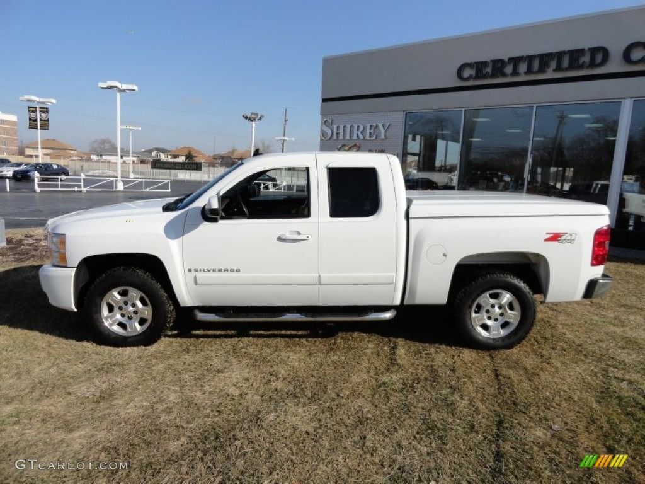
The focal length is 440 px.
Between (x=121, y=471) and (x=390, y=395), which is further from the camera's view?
(x=390, y=395)

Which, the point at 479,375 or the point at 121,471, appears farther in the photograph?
the point at 479,375

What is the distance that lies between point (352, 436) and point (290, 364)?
1144 millimetres

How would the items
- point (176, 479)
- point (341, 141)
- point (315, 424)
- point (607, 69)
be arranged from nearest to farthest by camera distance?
point (176, 479), point (315, 424), point (607, 69), point (341, 141)

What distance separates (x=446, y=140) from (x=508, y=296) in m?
9.23

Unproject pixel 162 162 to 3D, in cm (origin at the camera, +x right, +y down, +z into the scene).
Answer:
(-2047, -1014, 5672)

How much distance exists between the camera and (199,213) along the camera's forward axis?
409 cm

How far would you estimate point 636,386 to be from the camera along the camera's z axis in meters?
3.71

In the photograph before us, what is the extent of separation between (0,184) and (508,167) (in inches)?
1217

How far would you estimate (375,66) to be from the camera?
45.0 feet

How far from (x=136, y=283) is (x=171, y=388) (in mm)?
1115

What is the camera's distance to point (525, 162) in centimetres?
1138

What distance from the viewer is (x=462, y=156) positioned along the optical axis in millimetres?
12438

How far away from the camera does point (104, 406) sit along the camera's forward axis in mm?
3289

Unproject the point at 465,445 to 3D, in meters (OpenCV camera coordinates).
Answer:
(0.94, 1.34, 2.91)

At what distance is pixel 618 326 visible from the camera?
5094 mm

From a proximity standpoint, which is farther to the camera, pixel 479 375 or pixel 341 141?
pixel 341 141

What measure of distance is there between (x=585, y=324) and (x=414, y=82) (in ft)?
31.7

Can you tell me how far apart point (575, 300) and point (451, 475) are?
2.49m

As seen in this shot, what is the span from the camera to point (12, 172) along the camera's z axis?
33469mm

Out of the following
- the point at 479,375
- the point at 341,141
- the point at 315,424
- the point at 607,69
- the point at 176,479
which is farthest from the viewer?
the point at 341,141

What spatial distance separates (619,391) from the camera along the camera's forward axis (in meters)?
3.65

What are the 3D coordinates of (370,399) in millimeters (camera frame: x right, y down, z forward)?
(375, 1230, 3447)
